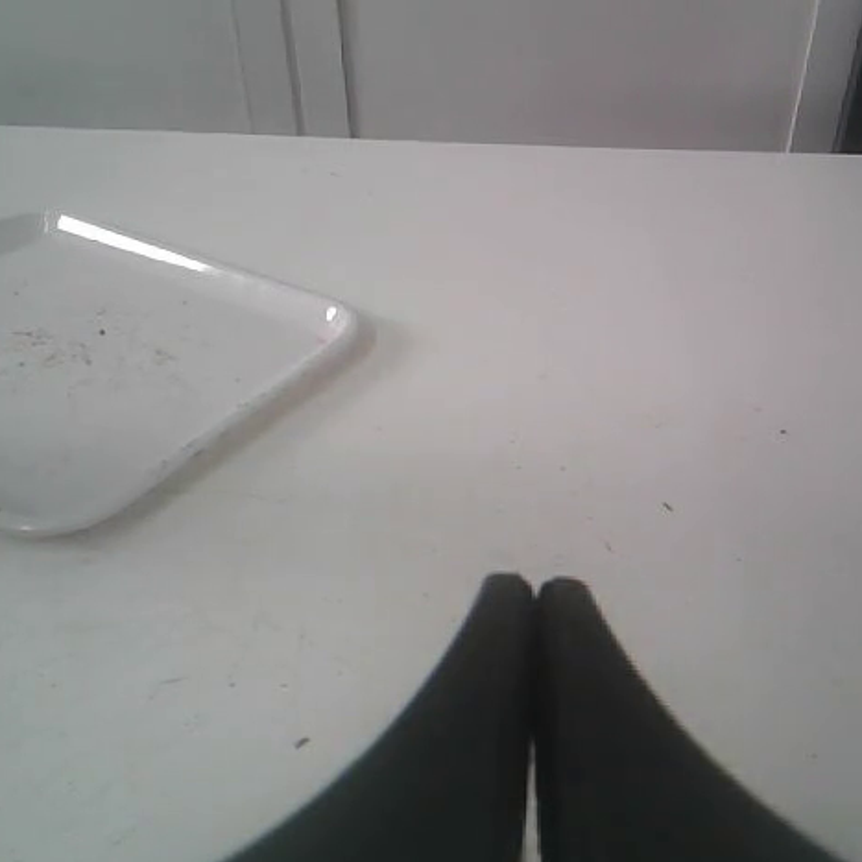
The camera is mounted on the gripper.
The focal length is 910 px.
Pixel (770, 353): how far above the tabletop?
0.0 centimetres
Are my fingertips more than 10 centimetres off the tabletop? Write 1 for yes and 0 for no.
1
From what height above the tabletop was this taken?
25.0 centimetres
